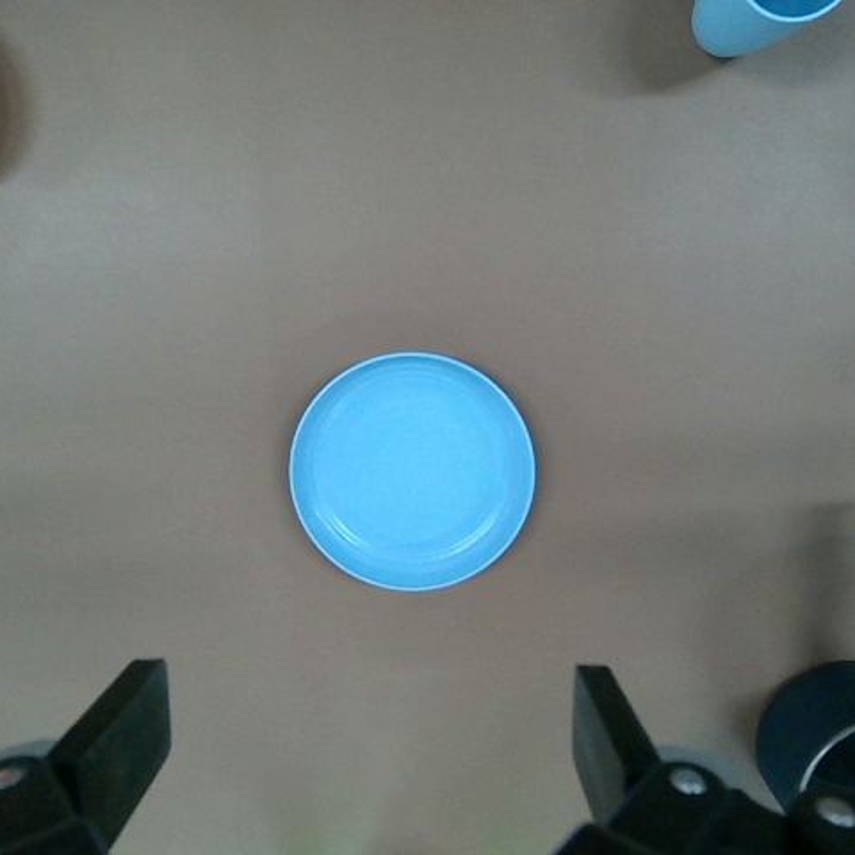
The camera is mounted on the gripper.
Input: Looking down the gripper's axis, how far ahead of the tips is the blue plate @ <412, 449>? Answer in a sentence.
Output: The approach depth from the fingertips to the blue plate @ <412, 449> is about 412 millimetres.
